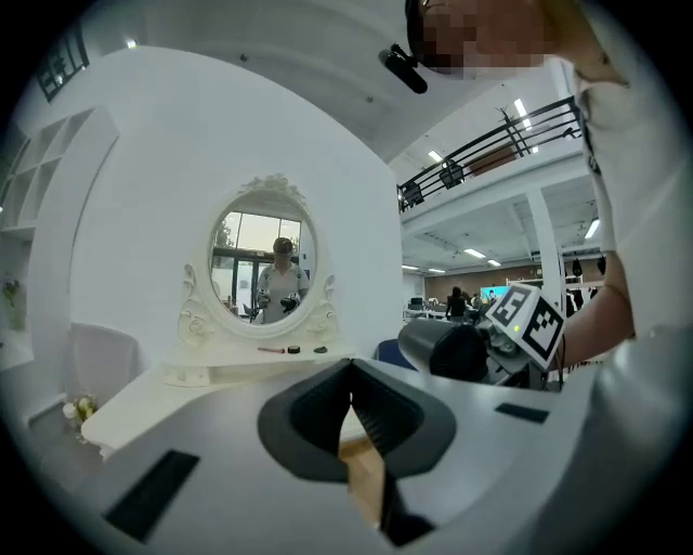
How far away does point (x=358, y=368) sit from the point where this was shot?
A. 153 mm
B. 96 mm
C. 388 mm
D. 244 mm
B.
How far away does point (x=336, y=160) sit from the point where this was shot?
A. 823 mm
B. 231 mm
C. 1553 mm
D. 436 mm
A.
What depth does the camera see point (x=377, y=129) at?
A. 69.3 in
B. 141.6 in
B.
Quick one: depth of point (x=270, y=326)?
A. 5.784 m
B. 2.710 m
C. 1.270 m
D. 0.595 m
D.
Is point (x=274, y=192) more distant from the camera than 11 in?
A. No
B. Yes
B.
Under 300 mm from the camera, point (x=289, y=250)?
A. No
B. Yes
A.
